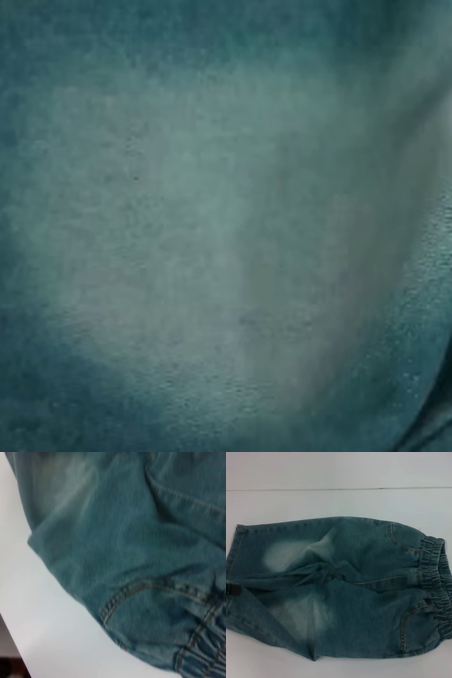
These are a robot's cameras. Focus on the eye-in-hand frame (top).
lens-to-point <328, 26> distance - 36 centimeters.
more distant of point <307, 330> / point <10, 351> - Point <307, 330>.
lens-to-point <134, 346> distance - 28 centimeters.
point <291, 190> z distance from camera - 33 centimeters.
